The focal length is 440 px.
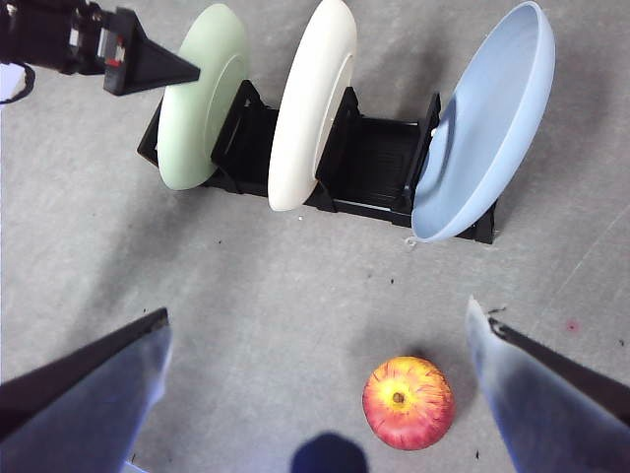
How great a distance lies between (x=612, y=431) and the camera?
0.257ft

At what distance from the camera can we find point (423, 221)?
0.405 metres

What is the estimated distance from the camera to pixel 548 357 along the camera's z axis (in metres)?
0.102

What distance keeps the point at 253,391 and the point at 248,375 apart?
17 millimetres

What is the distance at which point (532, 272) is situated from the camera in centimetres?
40.2

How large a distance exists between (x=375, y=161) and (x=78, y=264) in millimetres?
416

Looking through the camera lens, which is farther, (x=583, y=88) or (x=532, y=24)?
(x=583, y=88)

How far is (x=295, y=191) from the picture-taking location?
1.272 ft

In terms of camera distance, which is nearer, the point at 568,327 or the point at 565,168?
the point at 568,327

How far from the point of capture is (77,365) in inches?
3.62

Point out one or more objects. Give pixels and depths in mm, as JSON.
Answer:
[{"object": "apple", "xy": [409, 402], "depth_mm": 343}]

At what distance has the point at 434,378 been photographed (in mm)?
345

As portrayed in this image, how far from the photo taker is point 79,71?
35.8 centimetres

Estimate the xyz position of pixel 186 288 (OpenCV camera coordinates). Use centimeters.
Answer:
(-16.0, 6.2, 52.1)

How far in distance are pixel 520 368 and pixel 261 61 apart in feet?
1.938

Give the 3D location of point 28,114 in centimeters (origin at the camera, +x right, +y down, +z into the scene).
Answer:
(-49.9, -20.3, 75.3)

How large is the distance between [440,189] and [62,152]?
1.904 feet
